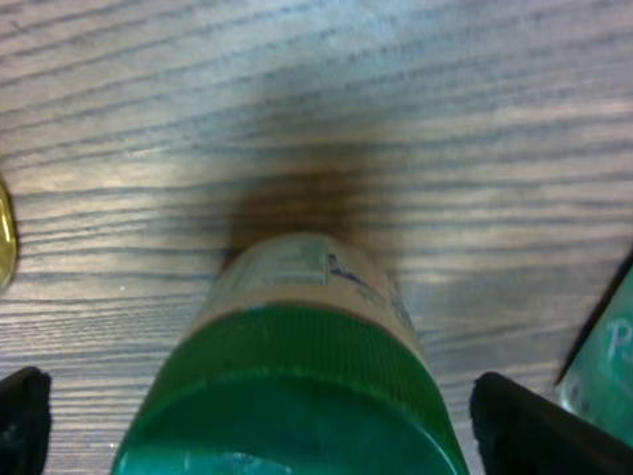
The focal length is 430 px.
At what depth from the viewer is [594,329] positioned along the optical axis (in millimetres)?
156

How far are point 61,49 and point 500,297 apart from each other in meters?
0.169

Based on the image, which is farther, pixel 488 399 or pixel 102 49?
pixel 102 49

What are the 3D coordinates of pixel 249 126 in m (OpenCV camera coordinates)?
(-0.022, -0.036, 0.138)

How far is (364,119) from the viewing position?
0.138 m

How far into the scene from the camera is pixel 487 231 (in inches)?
5.79

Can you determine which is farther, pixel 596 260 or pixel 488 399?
pixel 596 260

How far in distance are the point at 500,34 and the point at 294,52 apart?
0.200 ft

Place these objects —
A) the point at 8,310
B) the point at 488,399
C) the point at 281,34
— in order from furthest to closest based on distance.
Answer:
the point at 8,310 > the point at 281,34 > the point at 488,399

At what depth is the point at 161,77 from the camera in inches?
5.27

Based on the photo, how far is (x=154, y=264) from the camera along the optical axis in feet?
0.493

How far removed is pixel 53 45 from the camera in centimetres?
13.1

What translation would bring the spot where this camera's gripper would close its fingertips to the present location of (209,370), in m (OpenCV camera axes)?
(-0.008, -0.012, -0.023)

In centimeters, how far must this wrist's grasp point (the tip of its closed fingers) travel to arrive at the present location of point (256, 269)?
3.2

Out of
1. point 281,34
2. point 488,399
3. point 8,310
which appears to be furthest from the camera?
point 8,310

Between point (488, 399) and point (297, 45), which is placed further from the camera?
point (297, 45)

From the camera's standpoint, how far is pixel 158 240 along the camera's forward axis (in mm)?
148

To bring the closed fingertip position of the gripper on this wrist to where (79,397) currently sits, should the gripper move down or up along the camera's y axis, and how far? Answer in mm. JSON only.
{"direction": "down", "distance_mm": 31}

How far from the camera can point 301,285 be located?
0.325 feet

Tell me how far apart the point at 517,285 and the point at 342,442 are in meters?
0.107

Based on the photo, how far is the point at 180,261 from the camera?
15.0 cm

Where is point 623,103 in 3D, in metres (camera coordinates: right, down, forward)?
(0.091, -0.040, 0.137)

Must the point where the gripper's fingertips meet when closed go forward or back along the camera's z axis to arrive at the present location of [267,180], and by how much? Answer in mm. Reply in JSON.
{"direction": "forward", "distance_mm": 48}

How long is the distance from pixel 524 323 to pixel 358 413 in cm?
10.9

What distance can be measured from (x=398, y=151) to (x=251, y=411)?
9.8 centimetres

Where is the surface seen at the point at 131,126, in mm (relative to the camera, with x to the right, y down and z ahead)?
(-62, -38, 138)
